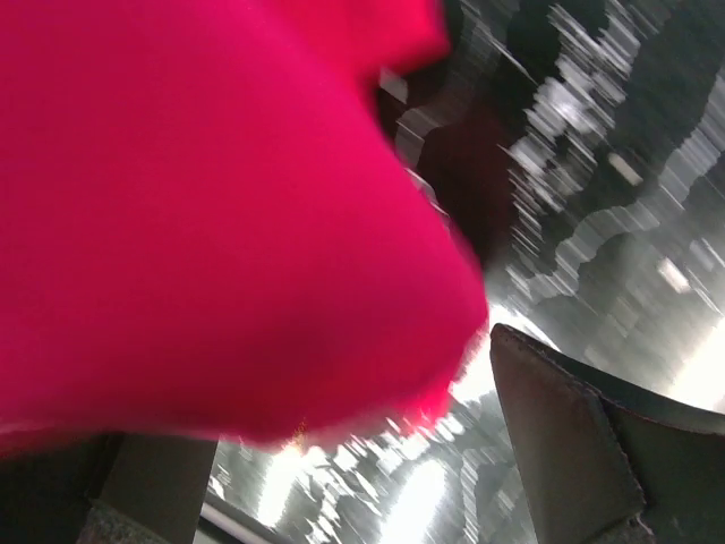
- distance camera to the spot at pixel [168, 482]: 99 millimetres.
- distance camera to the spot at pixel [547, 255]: 192 millimetres.
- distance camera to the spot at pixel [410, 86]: 192 millimetres.
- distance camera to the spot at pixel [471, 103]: 185 millimetres.
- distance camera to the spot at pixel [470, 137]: 189 millimetres.
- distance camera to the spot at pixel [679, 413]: 76 millimetres.
